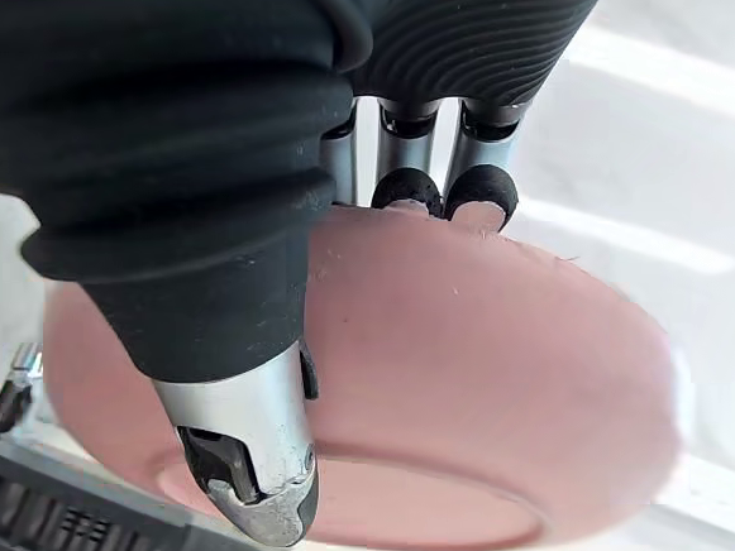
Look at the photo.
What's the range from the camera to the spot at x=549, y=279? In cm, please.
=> 9.0
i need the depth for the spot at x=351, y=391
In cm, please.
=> 8.2
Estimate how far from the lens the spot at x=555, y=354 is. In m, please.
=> 0.086
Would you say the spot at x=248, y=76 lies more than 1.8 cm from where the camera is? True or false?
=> true
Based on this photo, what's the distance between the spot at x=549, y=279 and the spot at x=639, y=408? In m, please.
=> 0.037
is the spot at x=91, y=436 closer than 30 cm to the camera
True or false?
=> true
